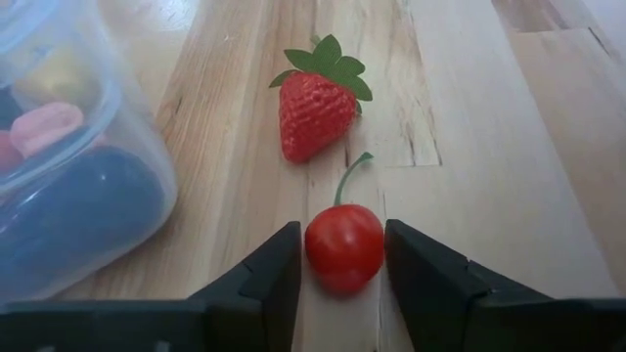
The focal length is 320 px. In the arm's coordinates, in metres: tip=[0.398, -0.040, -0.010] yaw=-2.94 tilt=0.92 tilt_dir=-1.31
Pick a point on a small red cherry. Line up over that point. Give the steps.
Small red cherry: pixel (344, 247)
Where the gripper would land: (345, 233)
Gap right in the picture ≈ 0.000 m
Gap up in the picture ≈ -0.010 m
Picture right, in the arm's axes = (cos(yaw), sin(yaw)) = (cos(-2.94), sin(-2.94)) = (-0.980, -0.200)
Picture up, in the arm's axes = (-sin(yaw), cos(yaw)) = (0.200, -0.980)
Move = gap right × picture right + gap up × picture up = 0.000 × (-0.980, -0.200) + (-0.010) × (0.200, -0.980) = (-0.002, 0.010) m
New position = tip + move = (0.398, -0.040) + (-0.002, 0.010) = (0.396, -0.030) m
Length of the move = √((-0.002)² + 0.010²) = 0.010 m
Already lined up (within 0.02 m)? 0.010 < 0.02, so yes
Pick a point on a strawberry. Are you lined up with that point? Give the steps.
Strawberry: pixel (318, 103)
Where the gripper would land: (345, 233)
Gap right in the picture ≈ -0.008 m
Gap up in the picture ≈ 0.042 m
Picture right, in the arm's axes = (cos(yaw), sin(yaw)) = (cos(-2.94), sin(-2.94)) = (-0.980, -0.200)
Picture up, in the arm's axes = (-sin(yaw), cos(yaw)) = (0.200, -0.980)
Move = gap right × picture right + gap up × picture up = -0.008 × (-0.980, -0.200) + 0.042 × (0.200, -0.980) = (0.016, -0.040) m
New position = tip + move = (0.398, -0.040) + (0.016, -0.040) = (0.414, -0.080) m
Length of the move = √(0.016² + (-0.040)²) = 0.043 m
Lined up (within 0.02 m)? 0.043 ≥ 0.02, so no
